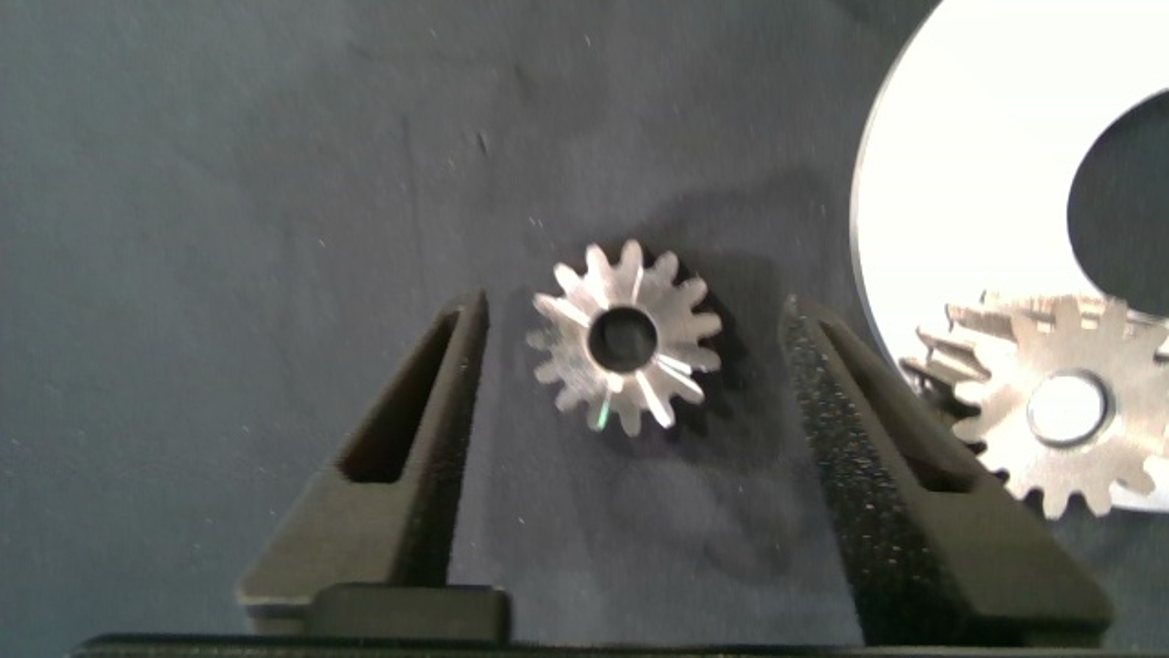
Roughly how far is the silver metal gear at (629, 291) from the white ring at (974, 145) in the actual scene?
around 8.3 cm
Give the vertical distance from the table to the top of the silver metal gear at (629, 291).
around 2.5 cm
